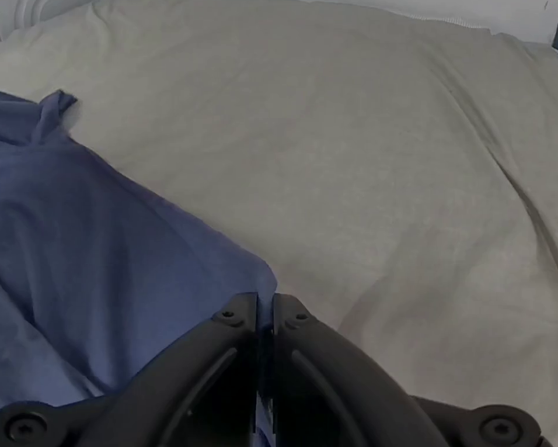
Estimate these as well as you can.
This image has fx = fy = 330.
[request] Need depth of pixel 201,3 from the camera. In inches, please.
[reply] Around 30.4in.
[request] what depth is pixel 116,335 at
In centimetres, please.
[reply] 20.5cm or so.
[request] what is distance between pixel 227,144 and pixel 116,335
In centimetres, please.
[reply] About 23.6cm.
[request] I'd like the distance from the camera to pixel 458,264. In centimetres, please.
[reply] 25.3cm, roughly.
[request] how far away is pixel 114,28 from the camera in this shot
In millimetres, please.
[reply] 675mm or so.
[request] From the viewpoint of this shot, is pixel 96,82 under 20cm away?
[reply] no
